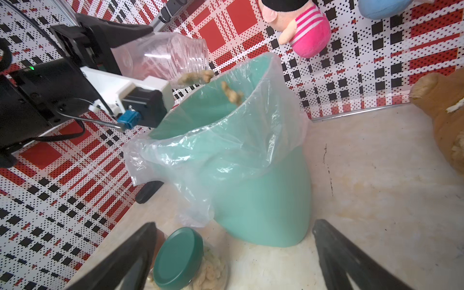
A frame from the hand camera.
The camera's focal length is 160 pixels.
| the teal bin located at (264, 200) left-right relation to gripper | right |
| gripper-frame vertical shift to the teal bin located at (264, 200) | down: 68 millimetres |
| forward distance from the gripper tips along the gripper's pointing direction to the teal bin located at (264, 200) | 94 millimetres |
